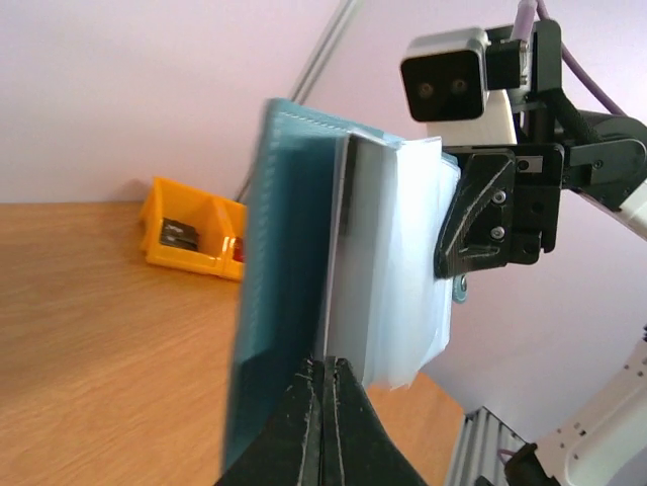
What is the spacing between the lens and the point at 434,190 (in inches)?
6.32

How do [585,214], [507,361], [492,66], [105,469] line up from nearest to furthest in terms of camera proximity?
[492,66], [105,469], [585,214], [507,361]

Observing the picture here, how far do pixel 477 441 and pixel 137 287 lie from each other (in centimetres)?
62.9

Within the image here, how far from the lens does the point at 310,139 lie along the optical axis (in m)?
0.11

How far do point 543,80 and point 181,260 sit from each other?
52.2 cm

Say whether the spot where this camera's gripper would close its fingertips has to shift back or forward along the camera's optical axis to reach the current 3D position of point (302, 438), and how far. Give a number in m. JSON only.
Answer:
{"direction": "back", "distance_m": 0.036}

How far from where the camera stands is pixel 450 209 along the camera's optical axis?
0.19 m

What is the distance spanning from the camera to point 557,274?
0.72 metres

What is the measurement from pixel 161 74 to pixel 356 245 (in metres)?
0.61

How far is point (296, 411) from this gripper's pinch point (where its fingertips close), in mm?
28

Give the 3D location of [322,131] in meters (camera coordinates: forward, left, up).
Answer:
(0.108, -0.001, 0.030)

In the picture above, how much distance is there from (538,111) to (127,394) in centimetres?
46.6

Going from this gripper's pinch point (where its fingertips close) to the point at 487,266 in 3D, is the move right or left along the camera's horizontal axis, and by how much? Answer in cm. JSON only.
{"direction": "right", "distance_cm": 8.9}

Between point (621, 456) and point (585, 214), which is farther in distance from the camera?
point (585, 214)

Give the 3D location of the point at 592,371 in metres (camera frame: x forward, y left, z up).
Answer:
(0.719, -0.500, -0.240)

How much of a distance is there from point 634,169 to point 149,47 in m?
0.60

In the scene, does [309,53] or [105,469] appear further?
[309,53]

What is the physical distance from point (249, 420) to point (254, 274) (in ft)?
0.14

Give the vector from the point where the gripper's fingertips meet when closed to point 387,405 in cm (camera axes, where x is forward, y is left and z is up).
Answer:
(55.2, -11.0, -23.8)

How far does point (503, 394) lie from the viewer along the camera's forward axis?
789 millimetres

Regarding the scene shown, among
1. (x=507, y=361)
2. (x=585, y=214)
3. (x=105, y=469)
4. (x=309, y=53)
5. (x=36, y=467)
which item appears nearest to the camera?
(x=36, y=467)

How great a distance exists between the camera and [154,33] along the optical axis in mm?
561

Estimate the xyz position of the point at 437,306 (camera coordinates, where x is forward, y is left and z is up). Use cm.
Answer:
(18.5, -5.5, -3.1)

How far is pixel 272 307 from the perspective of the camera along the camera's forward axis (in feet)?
0.35

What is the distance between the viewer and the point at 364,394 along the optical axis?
0.07 metres

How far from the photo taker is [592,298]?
2.307 feet

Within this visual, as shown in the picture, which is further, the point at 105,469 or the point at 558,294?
the point at 558,294
